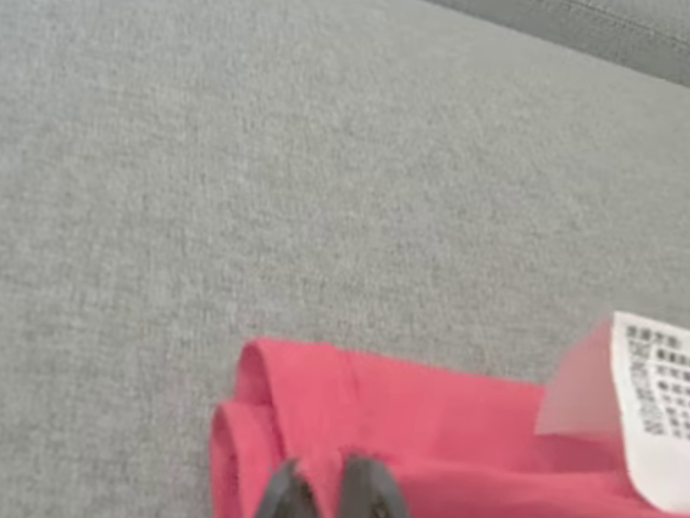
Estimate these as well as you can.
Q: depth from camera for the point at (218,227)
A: 19.3 centimetres
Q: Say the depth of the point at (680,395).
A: 13.0 centimetres
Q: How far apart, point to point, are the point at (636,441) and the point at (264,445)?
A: 6.0 centimetres
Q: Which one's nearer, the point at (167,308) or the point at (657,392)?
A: the point at (657,392)
